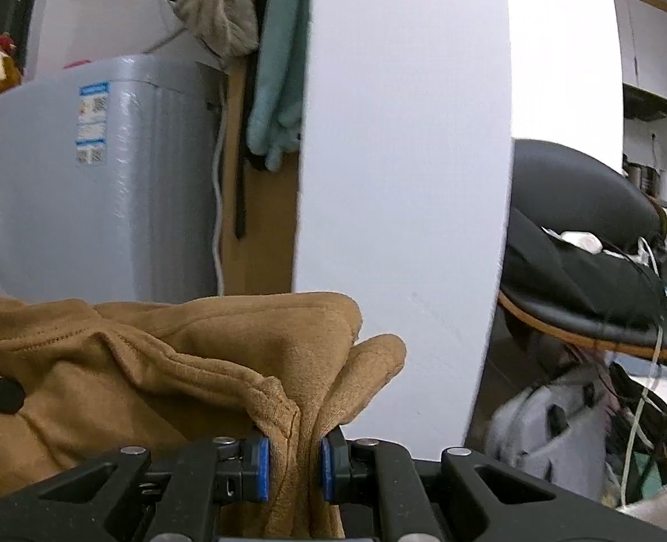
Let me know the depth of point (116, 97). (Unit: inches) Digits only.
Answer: 23.8
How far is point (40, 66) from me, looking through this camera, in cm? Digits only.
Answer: 104.2
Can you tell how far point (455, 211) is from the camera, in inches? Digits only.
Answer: 18.1
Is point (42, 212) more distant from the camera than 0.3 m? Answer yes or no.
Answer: yes
